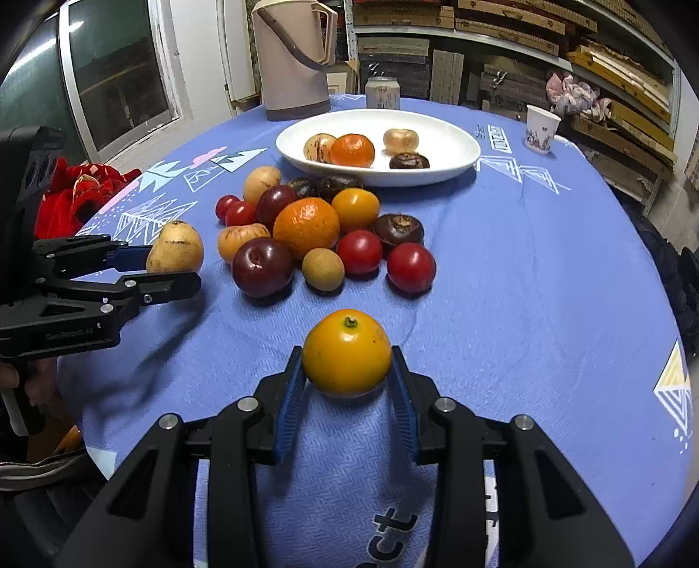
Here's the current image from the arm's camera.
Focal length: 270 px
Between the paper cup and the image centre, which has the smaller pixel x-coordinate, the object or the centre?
the centre

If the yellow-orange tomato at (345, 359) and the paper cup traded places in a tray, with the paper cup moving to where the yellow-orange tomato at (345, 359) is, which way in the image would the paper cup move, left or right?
left

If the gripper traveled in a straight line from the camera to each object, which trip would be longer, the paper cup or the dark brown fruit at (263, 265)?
the paper cup

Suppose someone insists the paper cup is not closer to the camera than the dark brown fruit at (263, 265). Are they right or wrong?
right

